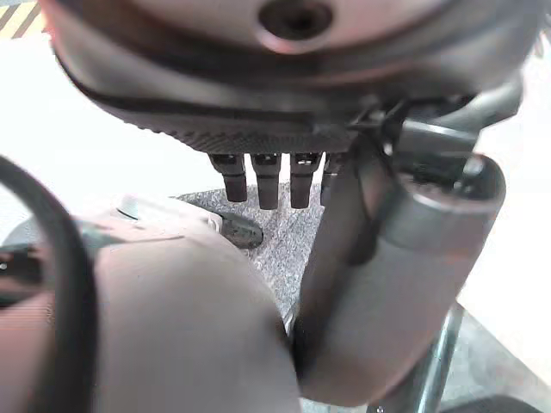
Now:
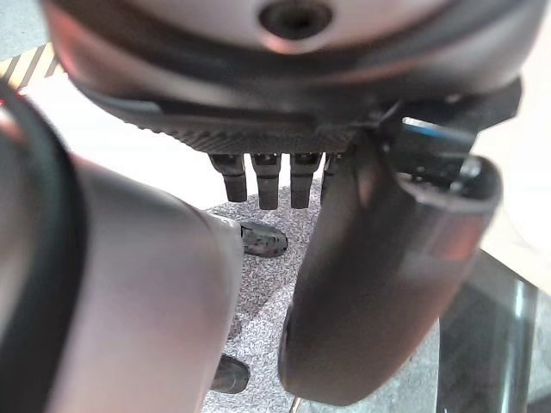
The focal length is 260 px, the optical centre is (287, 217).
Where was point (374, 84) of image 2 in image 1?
on the gripper
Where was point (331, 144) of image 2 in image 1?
on the gripper
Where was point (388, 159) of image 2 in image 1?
on the gripper
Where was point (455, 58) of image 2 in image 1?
on the gripper
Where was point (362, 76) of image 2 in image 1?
on the gripper
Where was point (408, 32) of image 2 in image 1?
on the gripper
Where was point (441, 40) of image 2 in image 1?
on the gripper
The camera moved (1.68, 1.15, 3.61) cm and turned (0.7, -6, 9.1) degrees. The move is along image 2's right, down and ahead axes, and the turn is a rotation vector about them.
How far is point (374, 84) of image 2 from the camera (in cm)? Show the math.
Match in image 1: it moves with the camera, so can't triangulate
Estimated depth ~ 5.0 cm
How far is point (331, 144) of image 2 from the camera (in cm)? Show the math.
Match in image 1: it moves with the camera, so can't triangulate
Estimated depth ~ 7.5 cm
